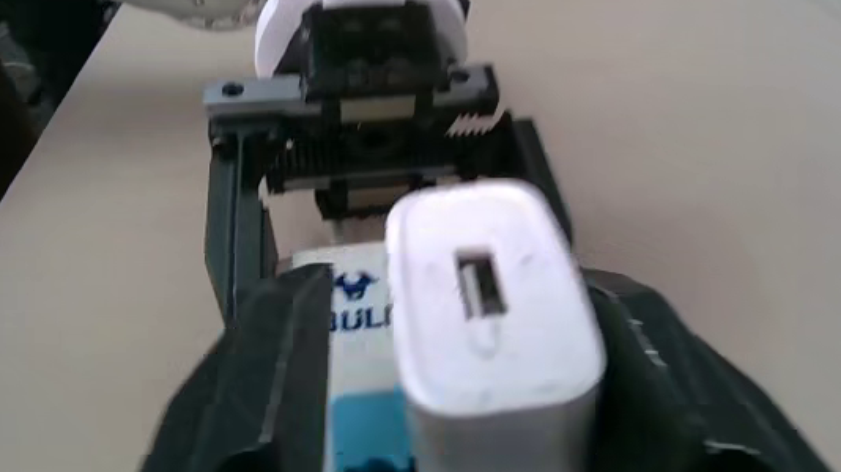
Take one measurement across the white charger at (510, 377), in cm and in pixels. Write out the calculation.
True size ~ 2.3 cm
Edge pixels: (407, 396), (604, 361)
Apparent size = sqrt((604 - 407)**2 + (396 - 361)**2) = 200 px
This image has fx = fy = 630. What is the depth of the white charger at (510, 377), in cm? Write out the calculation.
Distance from the camera = focal length * true size / apparent size = 630 * 2.3 / 200 = 7.2 cm
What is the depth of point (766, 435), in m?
0.062
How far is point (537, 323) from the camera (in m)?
0.073
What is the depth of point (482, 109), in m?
0.160
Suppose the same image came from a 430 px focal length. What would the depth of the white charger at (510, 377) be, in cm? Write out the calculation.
Distance from the camera = focal length * true size / apparent size = 430 * 2.3 / 200 = 4.9 cm
